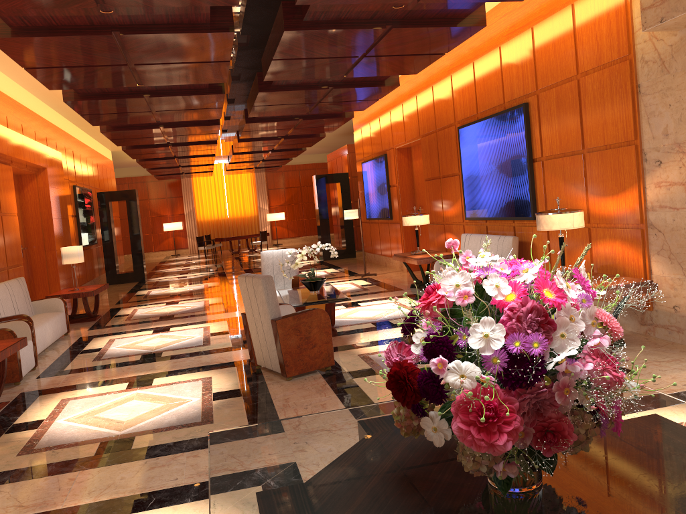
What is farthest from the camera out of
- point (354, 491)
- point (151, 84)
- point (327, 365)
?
point (151, 84)

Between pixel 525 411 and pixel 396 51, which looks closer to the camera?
pixel 525 411

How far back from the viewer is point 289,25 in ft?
19.1

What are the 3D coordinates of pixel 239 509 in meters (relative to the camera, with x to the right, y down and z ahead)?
(-0.27, 0.73, 1.56)

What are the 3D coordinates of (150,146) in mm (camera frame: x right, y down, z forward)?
(-4480, -2026, 13807)

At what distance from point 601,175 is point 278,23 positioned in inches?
145

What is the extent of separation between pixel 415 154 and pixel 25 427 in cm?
924

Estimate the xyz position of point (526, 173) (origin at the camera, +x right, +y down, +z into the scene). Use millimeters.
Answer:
(2296, -753, 7413)

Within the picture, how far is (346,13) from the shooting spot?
576cm

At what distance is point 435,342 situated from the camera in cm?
135

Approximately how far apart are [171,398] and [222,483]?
3654mm

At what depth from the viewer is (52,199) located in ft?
36.7

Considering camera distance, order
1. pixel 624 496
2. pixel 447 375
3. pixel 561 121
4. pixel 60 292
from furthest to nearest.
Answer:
1. pixel 60 292
2. pixel 561 121
3. pixel 624 496
4. pixel 447 375

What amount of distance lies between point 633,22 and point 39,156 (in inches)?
376

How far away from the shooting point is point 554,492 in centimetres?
150

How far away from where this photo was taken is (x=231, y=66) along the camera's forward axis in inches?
413

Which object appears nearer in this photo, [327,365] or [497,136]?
[327,365]

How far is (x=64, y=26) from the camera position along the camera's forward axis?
537 cm

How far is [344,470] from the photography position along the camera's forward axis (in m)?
1.74

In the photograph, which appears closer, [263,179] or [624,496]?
[624,496]

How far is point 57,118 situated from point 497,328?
547 inches

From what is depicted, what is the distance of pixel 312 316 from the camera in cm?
543

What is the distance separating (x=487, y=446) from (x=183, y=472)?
2.85m
